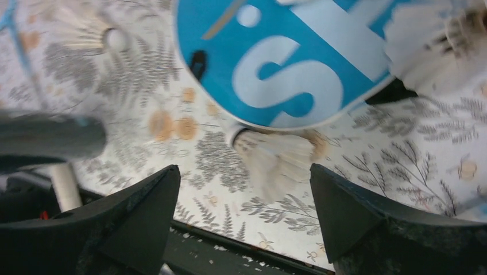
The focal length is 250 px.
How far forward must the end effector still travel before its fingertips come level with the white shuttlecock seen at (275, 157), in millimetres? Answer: 47 millimetres.
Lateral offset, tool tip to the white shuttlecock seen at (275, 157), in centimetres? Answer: Right by 2.7 centimetres.
